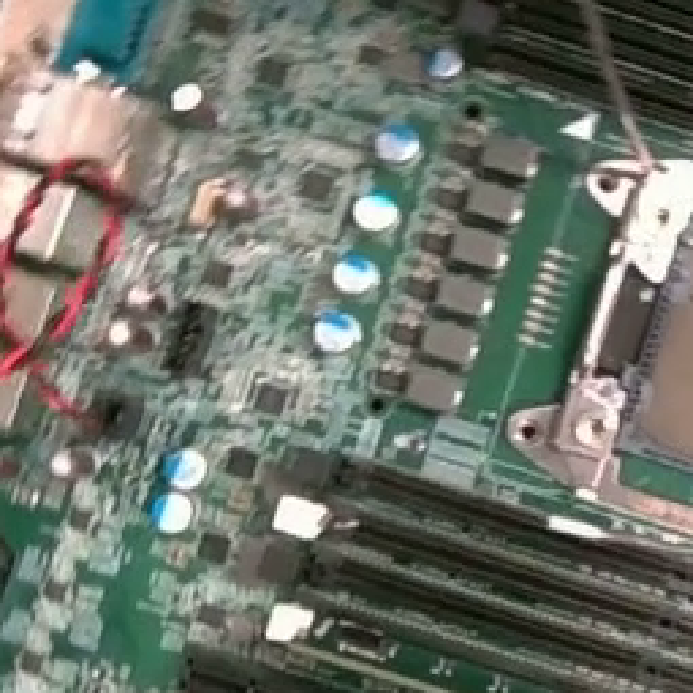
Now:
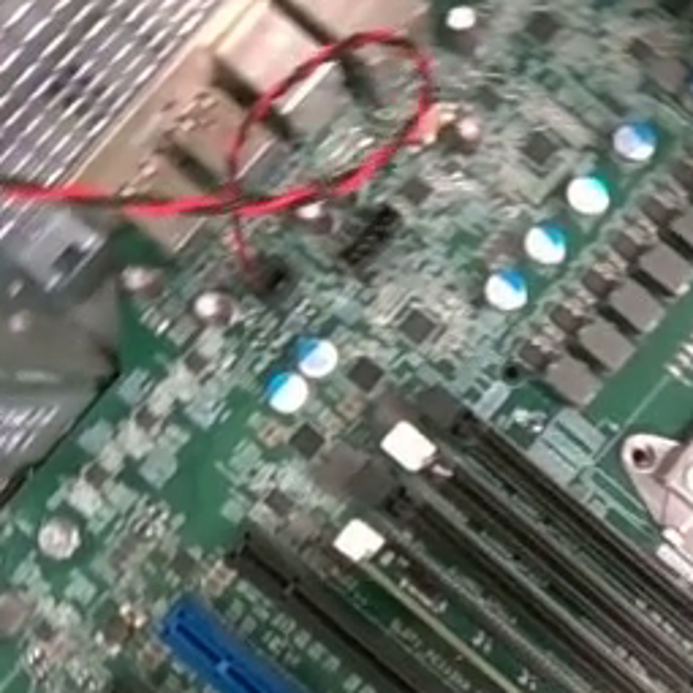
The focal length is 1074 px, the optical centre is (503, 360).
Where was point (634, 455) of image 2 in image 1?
[523, 432]
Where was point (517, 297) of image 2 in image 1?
[350, 334]
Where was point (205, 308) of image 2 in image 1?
[60, 467]
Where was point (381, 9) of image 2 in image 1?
[99, 122]
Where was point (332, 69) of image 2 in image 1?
[76, 196]
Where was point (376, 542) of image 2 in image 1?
[305, 618]
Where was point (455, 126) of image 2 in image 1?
[224, 200]
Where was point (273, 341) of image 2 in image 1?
[143, 468]
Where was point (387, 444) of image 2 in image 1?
[277, 523]
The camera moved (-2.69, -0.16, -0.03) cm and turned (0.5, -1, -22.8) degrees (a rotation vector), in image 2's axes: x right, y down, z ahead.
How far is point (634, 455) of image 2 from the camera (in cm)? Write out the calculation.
Match in image 1: (523, 432)
Lens distortion: small
Without the rotation = (523, 432) rotated by (-0.5, 1, 22.8) degrees = (510, 447)
Disparity in x = 510 - 634 = -124 px
Pixels from centre = 510 - 503 = 7 px
Depth = (focal length * move right - pixels from centre * move ahead) / disparity = (1074 * (-2.69) - 7 * (-0.03)) / (-124) = (-2889.06 - (-0.21)) / (-124) = -2888.85 / (-124) = 23.3 cm
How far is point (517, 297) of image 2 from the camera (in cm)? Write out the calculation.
Match in image 1: (350, 334)
Lens distortion: small
Without the rotation = (350, 334) rotated by (-0.5, 1, 22.8) degrees = (389, 290)
Disparity in x = 389 - 517 = -128 px
Pixels from centre = 389 - 503 = -114 px
Depth = (focal length * move right - pixels from centre * move ahead) / disparity = (1074 * (-2.69) - (-114) * (-0.03)) / (-128) = (-2889.06 - 3.42) / (-128) = -2892.48 / (-128) = 22.6 cm
